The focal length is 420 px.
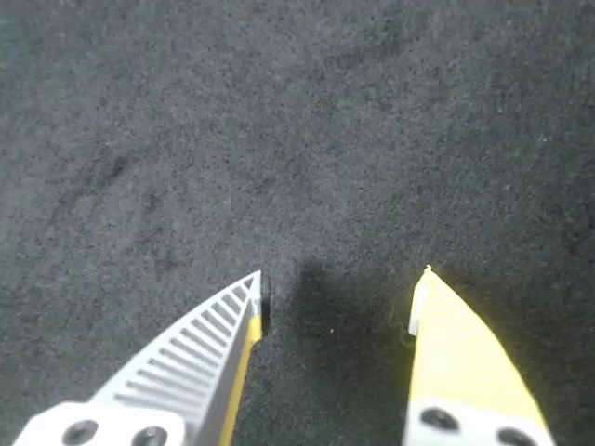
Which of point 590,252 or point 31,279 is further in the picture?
point 31,279

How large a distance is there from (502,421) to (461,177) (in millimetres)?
80

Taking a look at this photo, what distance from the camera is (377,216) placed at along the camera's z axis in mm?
139

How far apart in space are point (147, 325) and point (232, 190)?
57 mm

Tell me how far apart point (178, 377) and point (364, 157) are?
0.088 meters

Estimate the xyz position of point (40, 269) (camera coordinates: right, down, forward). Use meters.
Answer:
(-0.089, 0.019, 0.153)

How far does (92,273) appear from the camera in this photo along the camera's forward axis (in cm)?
15.1

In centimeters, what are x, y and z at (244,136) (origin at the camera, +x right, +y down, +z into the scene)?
(-1.4, -2.8, 14.3)

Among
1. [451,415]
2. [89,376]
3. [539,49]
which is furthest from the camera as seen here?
[89,376]

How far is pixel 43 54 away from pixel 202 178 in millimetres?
72

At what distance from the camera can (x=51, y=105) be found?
150mm

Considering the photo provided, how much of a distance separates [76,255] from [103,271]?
0.012 metres

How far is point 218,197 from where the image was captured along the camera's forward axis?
14.4cm

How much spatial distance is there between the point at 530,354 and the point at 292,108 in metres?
0.111

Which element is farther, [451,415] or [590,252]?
[590,252]

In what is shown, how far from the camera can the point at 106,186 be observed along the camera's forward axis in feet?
0.488

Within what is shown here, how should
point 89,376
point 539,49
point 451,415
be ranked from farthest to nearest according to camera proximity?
point 89,376
point 539,49
point 451,415

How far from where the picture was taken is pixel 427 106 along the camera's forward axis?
0.445ft

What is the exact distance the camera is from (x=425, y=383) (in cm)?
8.5

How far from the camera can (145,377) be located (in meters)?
0.088

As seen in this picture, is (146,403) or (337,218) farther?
(337,218)

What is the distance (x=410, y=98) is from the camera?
13.6 cm

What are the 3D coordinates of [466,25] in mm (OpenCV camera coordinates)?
(56, -61, 133)
